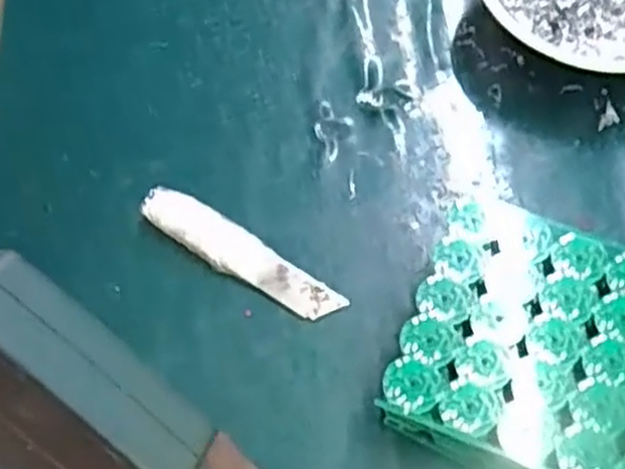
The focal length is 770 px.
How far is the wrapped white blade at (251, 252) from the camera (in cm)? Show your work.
Endpoints: (148, 194), (330, 315)
Physical size ≈ 10.3 cm
Size in the image = sqrt((330 - 148)^2 + (315 - 194)^2) = 219 px
Depth = focal length * physical size / size in the image = 770 * 10.3 / 219 = 36.2 cm
